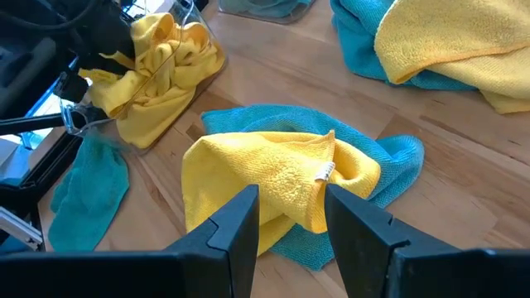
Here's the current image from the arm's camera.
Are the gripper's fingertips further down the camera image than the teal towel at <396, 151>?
Yes.

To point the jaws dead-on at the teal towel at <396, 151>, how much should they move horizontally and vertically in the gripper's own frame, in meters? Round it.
Right 0.10 m; down 0.03 m.

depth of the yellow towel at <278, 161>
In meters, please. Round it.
About 0.25 m.

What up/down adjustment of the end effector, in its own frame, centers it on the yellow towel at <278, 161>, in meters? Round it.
Down 0.04 m.

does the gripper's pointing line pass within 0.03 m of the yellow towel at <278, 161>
No.

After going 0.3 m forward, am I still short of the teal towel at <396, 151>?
No.

